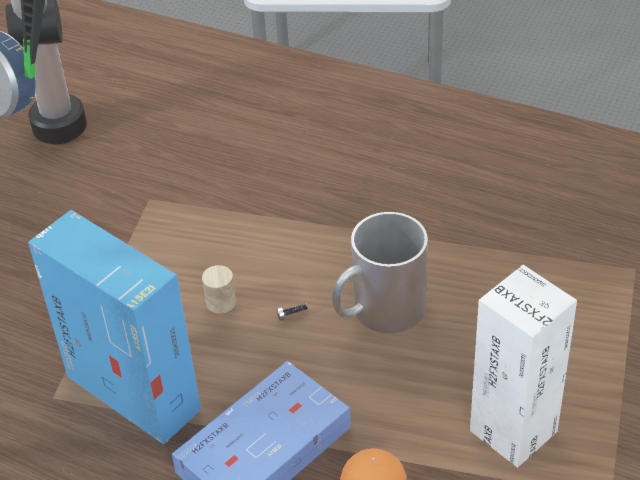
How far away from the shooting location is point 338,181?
165.6 cm

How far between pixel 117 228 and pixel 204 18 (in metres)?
1.922

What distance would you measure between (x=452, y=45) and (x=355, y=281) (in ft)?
6.461

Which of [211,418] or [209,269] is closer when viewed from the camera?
[211,418]

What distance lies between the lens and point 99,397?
4.660 ft

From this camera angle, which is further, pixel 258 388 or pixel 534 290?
pixel 258 388

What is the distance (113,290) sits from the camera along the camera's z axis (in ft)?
4.071

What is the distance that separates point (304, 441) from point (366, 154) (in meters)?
0.489

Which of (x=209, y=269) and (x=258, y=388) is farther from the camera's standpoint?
(x=209, y=269)

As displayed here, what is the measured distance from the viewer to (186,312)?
1.509 meters

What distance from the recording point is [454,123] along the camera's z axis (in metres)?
1.725

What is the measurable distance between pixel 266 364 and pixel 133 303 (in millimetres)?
263

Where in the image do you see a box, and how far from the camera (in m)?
(520, 363), 1.227 m

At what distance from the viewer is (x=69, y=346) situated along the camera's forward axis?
4.556ft

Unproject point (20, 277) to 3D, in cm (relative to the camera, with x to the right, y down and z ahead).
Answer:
(-36.3, 4.5, 156.0)

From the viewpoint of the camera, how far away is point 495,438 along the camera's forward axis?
134.0 centimetres

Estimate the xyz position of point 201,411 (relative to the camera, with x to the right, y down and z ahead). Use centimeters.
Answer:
(-12.9, 18.7, 140.7)

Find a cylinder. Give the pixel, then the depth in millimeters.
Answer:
[219, 289], 1476 millimeters

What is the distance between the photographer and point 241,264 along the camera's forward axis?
1559 millimetres
